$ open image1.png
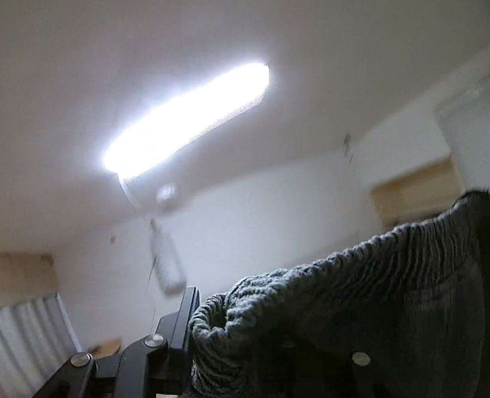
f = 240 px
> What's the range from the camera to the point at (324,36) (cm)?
49.3
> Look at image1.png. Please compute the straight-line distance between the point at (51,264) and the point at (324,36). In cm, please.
167.9
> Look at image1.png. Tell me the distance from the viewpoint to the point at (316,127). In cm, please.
109.8
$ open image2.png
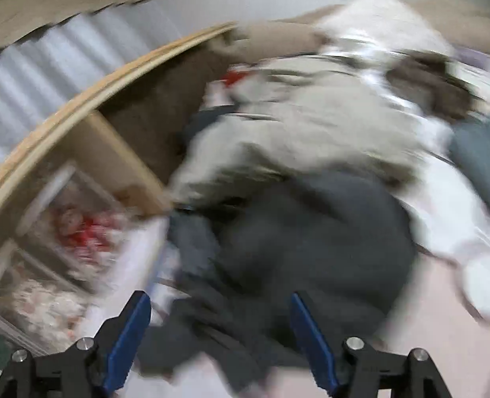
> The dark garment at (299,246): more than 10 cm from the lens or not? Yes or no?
yes
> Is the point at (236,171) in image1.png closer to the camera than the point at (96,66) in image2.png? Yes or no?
no
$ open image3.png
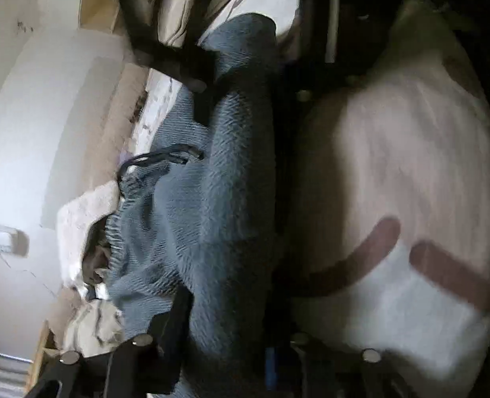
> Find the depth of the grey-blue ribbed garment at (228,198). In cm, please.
8.8
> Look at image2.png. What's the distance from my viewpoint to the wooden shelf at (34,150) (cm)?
22.7
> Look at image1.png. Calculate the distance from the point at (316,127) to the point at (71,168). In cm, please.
101.5
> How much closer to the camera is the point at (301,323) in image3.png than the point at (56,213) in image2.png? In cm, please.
21.7
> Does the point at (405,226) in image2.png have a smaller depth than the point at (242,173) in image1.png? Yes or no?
yes
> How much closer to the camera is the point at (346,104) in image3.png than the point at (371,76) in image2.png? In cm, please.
41.7
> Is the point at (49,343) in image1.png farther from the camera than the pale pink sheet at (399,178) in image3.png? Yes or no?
yes
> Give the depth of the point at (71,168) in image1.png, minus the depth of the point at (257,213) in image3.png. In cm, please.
46.2
